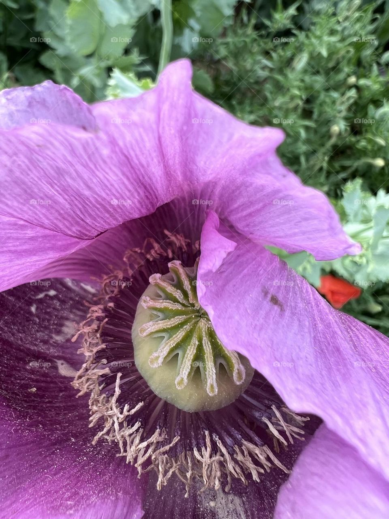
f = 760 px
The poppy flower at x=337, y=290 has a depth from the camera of 56.8 cm.
